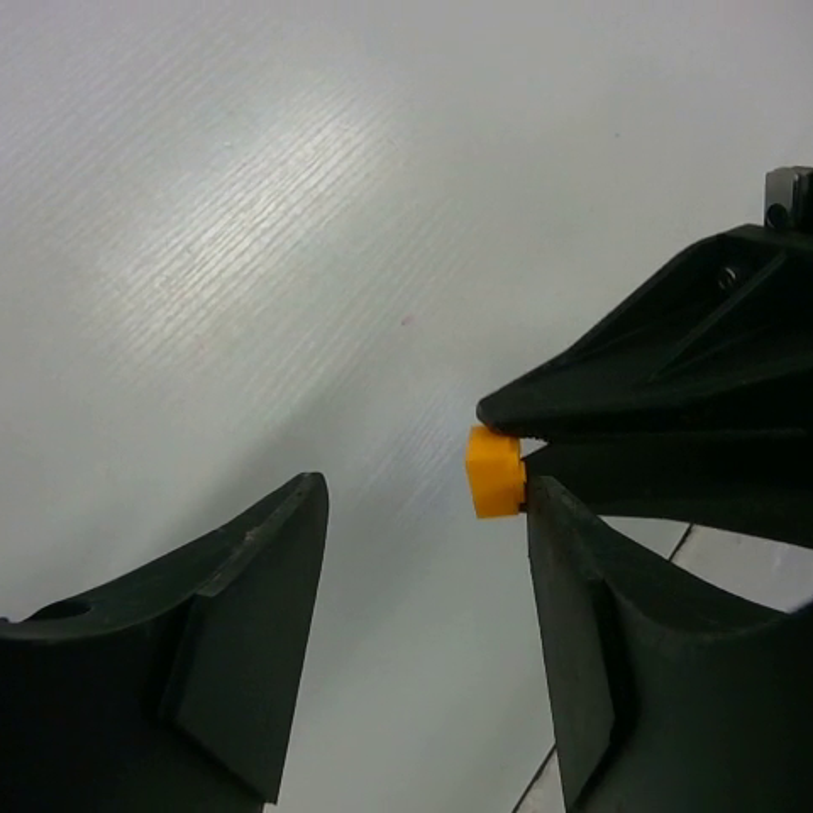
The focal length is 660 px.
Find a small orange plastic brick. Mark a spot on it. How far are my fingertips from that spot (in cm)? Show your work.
Where the fingertips would meet: at (423, 488), depth ~ 14.9 cm
Small orange plastic brick: at (492, 461), depth ~ 14.5 cm
Forward = object depth - fingertip depth = 14.5 - 14.9 = -0.4 cm
Right of the fingertips ~ 1.5 cm
Down from the fingertips ~ -0.6 cm
Distance = sqrt(forward**2 + right**2 + down**2) = sqrt((-0.4)**2 + 1.5**2 + (-0.6)**2) = 1.7 cm
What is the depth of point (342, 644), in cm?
35.3
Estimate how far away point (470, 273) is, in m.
0.382
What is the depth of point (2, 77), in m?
0.268
